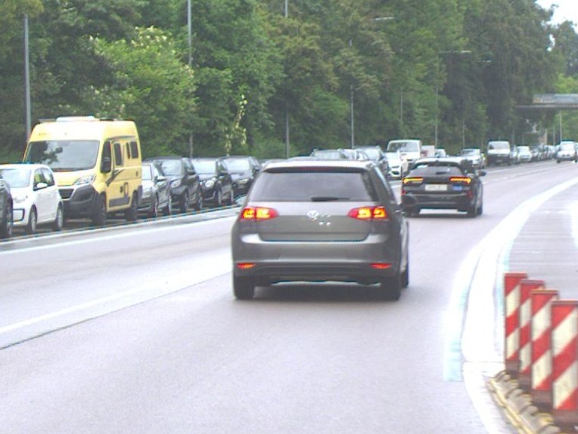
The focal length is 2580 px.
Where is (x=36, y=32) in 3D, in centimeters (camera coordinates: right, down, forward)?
(-649, -471, 6603)

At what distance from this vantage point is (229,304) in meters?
25.2

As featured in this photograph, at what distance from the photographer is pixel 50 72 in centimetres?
6811

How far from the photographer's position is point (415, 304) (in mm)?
25200

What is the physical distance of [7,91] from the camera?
222ft

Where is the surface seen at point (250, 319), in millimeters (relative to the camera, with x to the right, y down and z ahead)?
(-341, 903, 22794)

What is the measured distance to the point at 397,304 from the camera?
2517 centimetres

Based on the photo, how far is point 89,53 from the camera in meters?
72.4

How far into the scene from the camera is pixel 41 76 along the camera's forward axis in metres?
68.2

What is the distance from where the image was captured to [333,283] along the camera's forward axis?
2522cm

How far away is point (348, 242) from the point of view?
2522 centimetres
